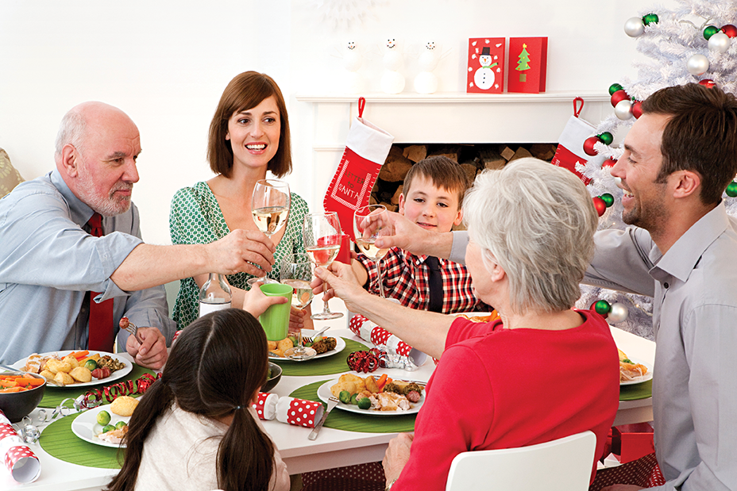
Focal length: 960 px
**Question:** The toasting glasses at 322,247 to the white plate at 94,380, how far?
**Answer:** 0.57 m

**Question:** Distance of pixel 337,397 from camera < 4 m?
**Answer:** Yes

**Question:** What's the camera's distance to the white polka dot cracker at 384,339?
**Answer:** 2.32 m

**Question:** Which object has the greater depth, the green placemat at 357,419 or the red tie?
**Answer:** The red tie

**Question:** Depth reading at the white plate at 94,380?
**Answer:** 2.06 m

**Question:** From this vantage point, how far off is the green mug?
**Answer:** 2.11 m

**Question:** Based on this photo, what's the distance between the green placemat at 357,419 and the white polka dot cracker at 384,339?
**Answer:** 0.39 m

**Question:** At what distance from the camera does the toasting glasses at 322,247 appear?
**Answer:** 2.15 m

